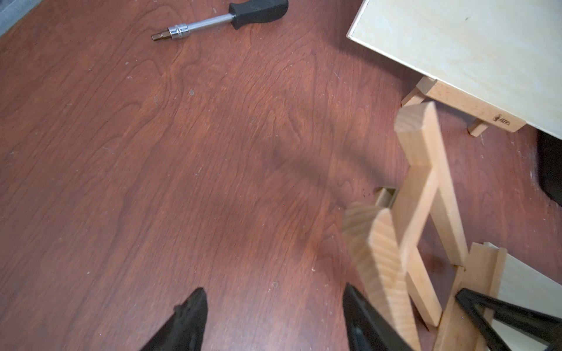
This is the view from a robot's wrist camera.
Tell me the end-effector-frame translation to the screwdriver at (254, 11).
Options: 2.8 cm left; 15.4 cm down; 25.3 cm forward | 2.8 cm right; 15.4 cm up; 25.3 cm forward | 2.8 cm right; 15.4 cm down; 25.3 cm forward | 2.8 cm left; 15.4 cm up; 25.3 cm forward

2.8 cm left; 15.4 cm up; 25.3 cm forward

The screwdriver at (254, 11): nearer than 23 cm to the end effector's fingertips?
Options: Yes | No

No

